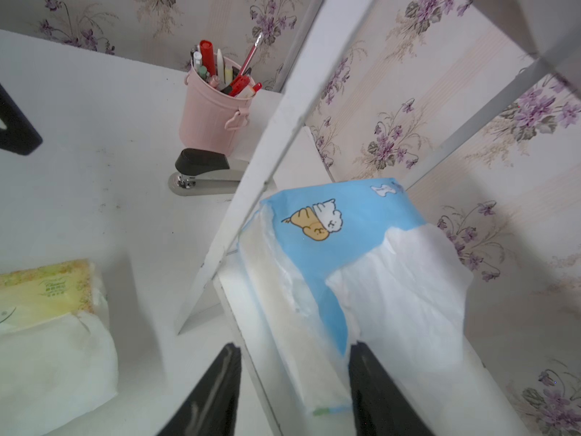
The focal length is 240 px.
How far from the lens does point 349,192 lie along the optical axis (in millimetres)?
166

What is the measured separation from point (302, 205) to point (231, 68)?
0.320 m

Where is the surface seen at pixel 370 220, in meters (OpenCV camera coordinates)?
(0.050, 0.002, 0.153)

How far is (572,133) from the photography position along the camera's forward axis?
300 millimetres

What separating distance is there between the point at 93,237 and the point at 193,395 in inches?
11.02

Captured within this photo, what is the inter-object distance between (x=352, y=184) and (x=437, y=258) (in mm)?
71

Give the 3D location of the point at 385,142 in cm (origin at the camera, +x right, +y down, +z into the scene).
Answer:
(19.1, -14.2, 49.1)

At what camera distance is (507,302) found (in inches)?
14.67

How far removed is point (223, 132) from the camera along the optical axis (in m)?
0.376

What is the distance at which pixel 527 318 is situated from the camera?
356mm

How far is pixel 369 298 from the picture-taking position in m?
0.121

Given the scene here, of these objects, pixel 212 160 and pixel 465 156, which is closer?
pixel 212 160

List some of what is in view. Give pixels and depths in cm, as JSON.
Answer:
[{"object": "blue pack", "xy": [355, 211], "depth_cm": 15.5}]

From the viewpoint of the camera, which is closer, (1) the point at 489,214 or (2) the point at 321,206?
(2) the point at 321,206

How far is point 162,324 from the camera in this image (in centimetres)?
26.3

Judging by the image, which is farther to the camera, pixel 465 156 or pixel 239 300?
pixel 465 156

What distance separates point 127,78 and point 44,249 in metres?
0.302

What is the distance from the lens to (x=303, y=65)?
6.5cm
